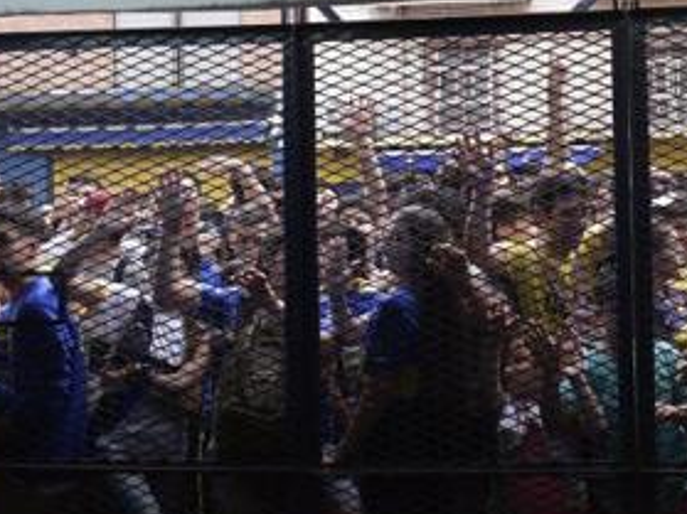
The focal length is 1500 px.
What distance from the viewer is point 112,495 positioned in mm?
5587

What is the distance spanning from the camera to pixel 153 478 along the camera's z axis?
5.57 metres

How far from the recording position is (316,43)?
530 centimetres

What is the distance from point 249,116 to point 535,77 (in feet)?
3.37

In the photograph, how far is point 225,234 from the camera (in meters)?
5.42

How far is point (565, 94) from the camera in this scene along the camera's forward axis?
5.12 m

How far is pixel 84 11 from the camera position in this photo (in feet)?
17.7

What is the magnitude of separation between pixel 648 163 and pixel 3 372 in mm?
2463

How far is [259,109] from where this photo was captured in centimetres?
539

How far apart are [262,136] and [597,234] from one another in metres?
1.23

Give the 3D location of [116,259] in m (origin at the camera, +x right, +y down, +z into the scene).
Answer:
(-0.81, 0.01, 5.55)

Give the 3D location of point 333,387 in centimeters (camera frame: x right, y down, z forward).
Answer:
(-3, 46, 538)

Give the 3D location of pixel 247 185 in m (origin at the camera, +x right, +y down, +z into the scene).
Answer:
(-0.34, -0.25, 5.39)

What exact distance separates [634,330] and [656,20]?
1.05 m

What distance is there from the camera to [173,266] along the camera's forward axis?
5474 mm

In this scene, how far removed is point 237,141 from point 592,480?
5.66ft

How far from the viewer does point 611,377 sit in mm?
5057

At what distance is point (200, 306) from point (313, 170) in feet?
2.10
